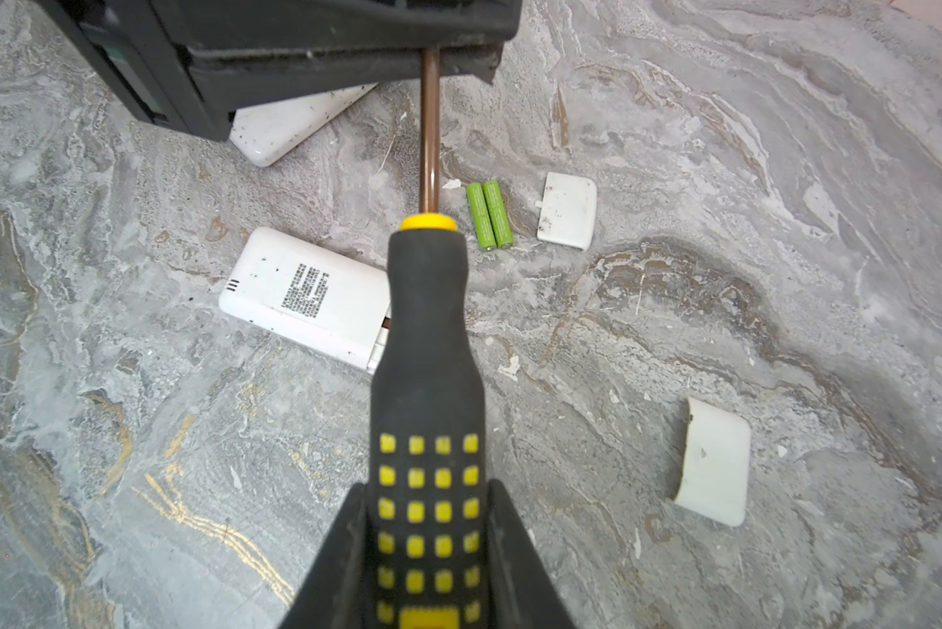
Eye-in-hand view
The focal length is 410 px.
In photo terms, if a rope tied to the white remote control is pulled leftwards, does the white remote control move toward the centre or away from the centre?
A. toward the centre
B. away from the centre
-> B. away from the centre
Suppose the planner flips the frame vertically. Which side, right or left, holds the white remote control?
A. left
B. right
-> A. left
